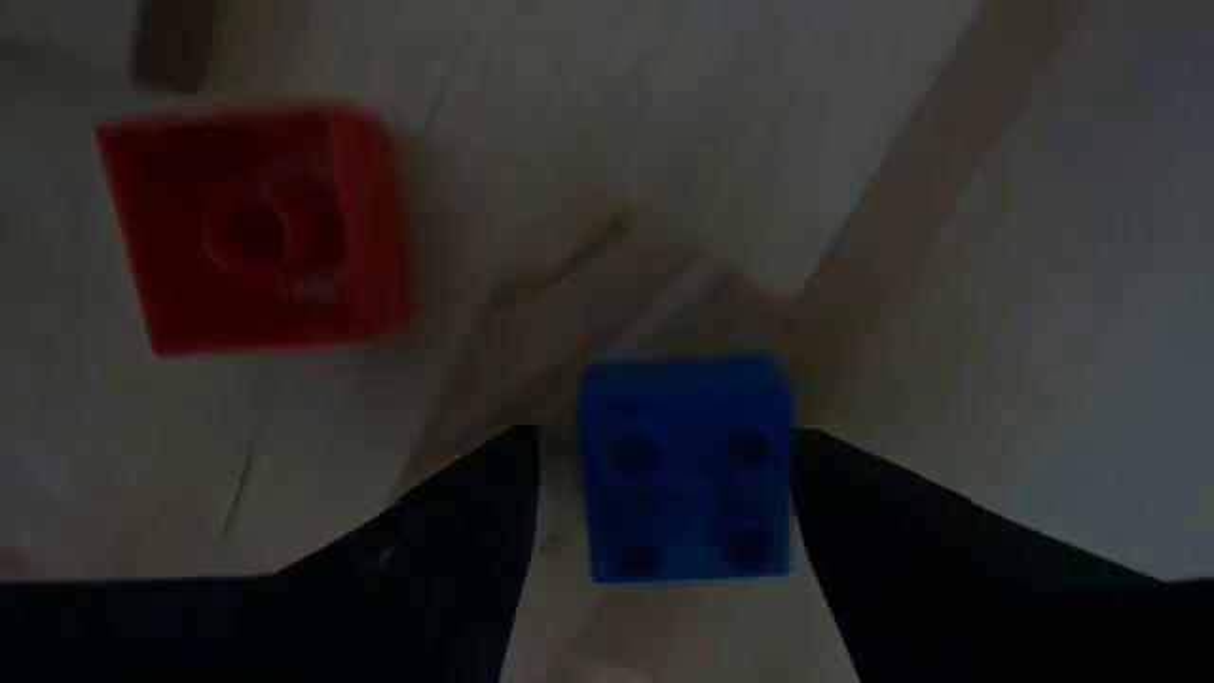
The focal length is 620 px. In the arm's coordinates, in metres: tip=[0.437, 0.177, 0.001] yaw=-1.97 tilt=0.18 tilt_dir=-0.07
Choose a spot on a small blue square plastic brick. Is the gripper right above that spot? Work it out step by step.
Small blue square plastic brick: at (683, 465)
Going straight down, the gripper lands at: (672, 449)
Error right in the image ≈ 0.001 m
Error up in the image ≈ 0.002 m
Image right, in the arm's axes = (cos(yaw), sin(yaw)) = (cos(-1.97), sin(-1.97)) = (-0.389, -0.921)
Image up, in the arm's axes = (-sin(yaw), cos(yaw)) = (0.921, -0.389)
Move = error right × image right + error up × image up = 0.001 × (-0.389, -0.921) + 0.002 × (0.921, -0.389) = (0.001, -0.002) m
Target = tip + move = (0.437, 0.177) + (0.001, -0.002) = (0.438, 0.175) m
Distance to move = √(0.001² + (-0.002)²) = 0.002 m
Lined up (within 0.02 m)? 0.002 < 0.02, so yes
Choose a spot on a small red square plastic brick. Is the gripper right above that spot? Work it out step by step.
Small red square plastic brick: at (251, 226)
Going straight down, the gripper lands at: (672, 449)
Error right in the image ≈ -0.060 m
Error up in the image ≈ 0.039 m
Image right, in the arm's axes = (cos(yaw), sin(yaw)) = (cos(-1.97), sin(-1.97)) = (-0.389, -0.921)
Image up, in the arm's axes = (-sin(yaw), cos(yaw)) = (0.921, -0.389)
Move = error right × image right + error up × image up = -0.060 × (-0.389, -0.921) + 0.039 × (0.921, -0.389) = (0.059, 0.040) m
Target = tip + move = (0.437, 0.177) + (0.059, 0.040) = (0.496, 0.217) m
Distance to move = √(0.059² + 0.040²) = 0.071 m
Lined up (within 0.02 m)? 0.071 ≥ 0.02, so no
